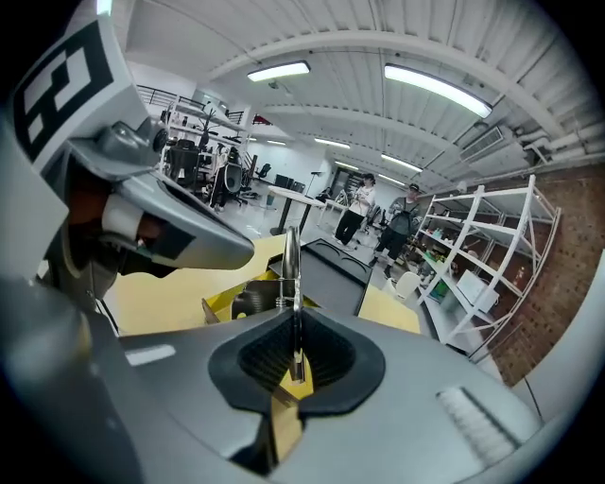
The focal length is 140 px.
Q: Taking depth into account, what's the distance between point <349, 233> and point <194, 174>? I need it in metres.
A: Around 7.333 metres
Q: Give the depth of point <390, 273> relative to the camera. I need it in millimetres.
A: Around 5629 millimetres
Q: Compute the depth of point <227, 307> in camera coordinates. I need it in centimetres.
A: Around 48.3 centimetres
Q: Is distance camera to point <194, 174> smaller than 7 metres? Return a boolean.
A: True
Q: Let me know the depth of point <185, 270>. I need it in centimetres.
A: Around 58.4 centimetres
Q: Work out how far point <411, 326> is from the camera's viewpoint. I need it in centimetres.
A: Around 75.6 centimetres
